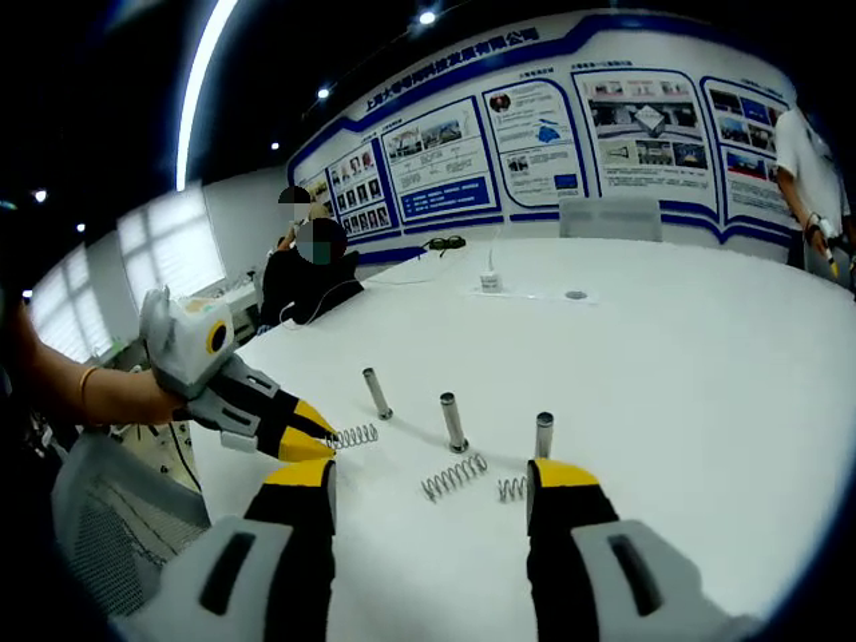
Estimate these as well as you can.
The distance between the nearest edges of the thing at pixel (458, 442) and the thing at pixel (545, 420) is 63mm.
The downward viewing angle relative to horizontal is 22 degrees.
